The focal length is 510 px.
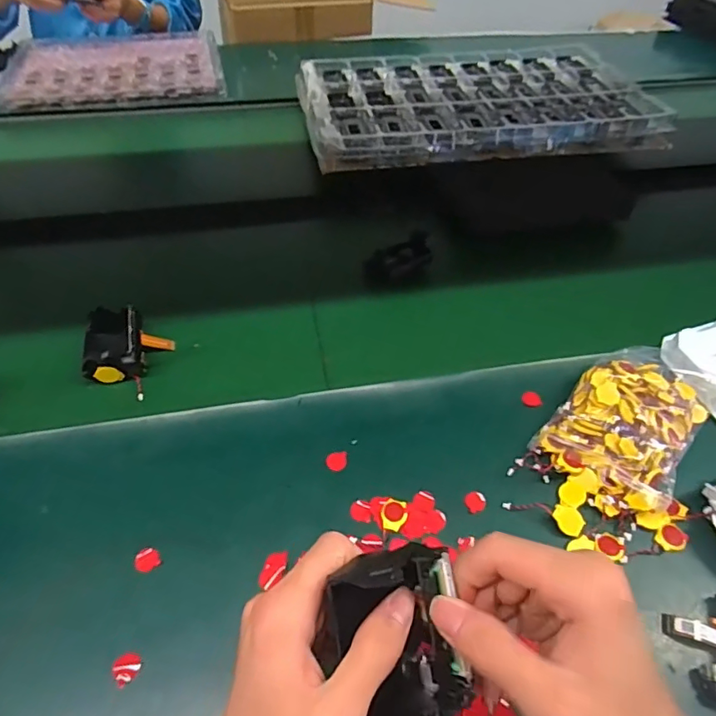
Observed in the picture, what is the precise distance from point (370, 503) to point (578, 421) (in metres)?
0.187

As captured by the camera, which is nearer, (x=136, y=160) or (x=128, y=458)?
(x=128, y=458)

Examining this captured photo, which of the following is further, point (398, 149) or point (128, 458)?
point (398, 149)

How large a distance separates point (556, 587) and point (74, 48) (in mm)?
1210

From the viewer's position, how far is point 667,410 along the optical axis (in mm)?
434

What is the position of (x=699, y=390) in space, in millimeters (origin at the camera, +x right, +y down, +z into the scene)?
(306, 29, 459)

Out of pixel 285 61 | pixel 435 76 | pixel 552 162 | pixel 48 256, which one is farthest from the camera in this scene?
pixel 285 61

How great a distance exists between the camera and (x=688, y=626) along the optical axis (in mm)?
345

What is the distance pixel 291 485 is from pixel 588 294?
363 millimetres

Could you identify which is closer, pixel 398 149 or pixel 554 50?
pixel 398 149

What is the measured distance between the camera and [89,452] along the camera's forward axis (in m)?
0.407

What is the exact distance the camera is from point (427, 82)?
823 millimetres

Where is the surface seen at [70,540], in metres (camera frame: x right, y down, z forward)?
(-0.209, 0.133, 0.373)

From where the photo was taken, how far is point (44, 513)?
0.385 meters

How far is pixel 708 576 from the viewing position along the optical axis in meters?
0.376

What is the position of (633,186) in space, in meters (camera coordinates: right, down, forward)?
(0.379, -0.237, 0.706)

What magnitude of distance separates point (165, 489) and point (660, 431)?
1.311ft

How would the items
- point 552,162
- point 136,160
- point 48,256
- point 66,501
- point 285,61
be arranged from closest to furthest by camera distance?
point 66,501
point 48,256
point 552,162
point 136,160
point 285,61

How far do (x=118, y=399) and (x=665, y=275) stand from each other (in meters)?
0.584

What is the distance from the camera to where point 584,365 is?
481 millimetres

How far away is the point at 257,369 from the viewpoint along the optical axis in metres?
0.497

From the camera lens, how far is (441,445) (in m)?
0.433

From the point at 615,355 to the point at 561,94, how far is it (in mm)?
514
